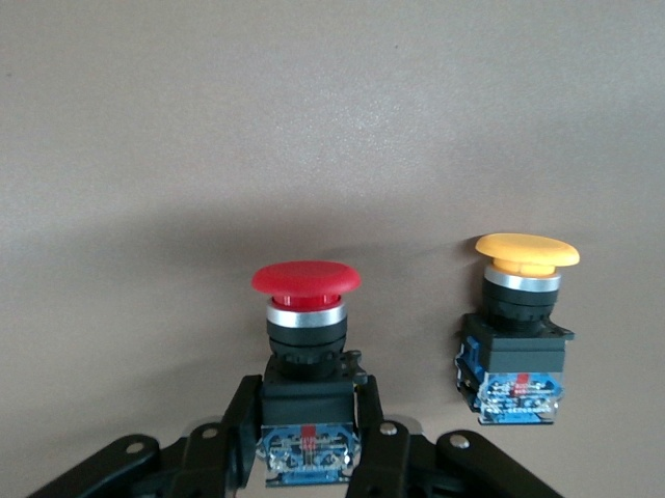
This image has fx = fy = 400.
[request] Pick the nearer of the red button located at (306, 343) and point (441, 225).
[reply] I'd say the red button located at (306, 343).
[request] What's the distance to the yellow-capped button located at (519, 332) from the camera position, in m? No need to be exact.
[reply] The depth is 0.16 meters.
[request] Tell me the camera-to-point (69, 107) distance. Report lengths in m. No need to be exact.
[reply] 0.16 meters or so.
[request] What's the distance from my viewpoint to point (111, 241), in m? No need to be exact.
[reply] Somewhere near 0.17 meters.
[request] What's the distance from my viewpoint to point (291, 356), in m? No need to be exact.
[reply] It's roughly 0.14 meters from the lens.
